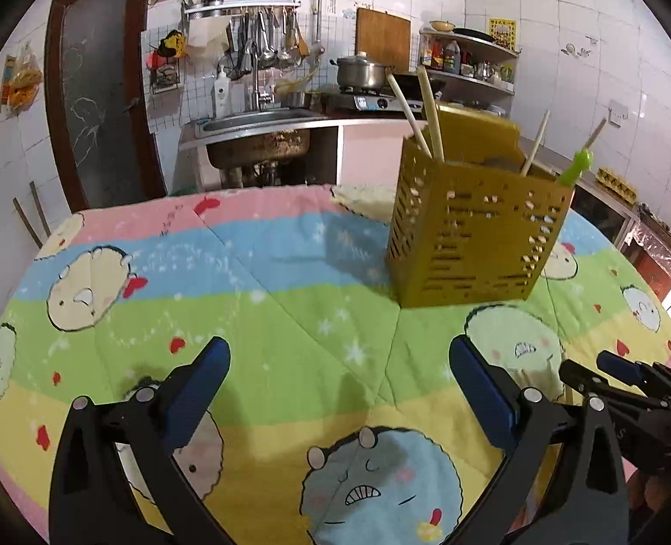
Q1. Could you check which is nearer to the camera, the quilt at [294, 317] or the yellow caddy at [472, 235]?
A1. the yellow caddy

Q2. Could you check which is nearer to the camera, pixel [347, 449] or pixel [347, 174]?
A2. pixel [347, 449]

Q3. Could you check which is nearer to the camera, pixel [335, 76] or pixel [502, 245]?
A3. pixel [502, 245]

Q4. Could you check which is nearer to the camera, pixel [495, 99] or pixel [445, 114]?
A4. pixel [445, 114]

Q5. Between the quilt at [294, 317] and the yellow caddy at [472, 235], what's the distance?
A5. 0.153 m

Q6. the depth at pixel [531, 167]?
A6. 0.207 m

